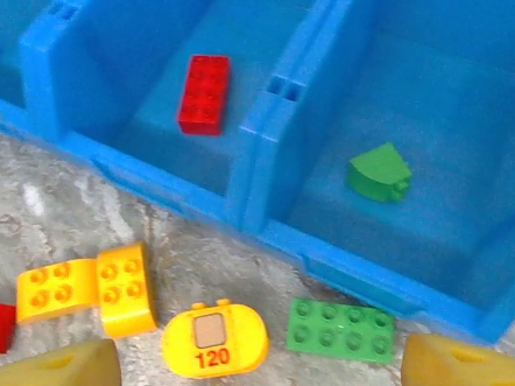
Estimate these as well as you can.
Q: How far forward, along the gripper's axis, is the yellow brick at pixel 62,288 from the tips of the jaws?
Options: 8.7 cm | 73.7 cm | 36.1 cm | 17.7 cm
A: 17.7 cm
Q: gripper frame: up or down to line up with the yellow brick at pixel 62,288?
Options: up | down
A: down
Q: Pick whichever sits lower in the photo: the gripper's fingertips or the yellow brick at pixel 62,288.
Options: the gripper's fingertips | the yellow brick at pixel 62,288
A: the gripper's fingertips
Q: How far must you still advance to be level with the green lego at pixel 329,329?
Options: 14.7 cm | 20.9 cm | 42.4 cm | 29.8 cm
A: 14.7 cm
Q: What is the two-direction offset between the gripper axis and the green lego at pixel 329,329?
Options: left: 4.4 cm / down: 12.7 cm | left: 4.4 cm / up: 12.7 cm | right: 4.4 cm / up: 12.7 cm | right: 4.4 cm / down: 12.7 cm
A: right: 4.4 cm / down: 12.7 cm
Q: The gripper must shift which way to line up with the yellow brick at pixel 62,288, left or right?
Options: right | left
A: left
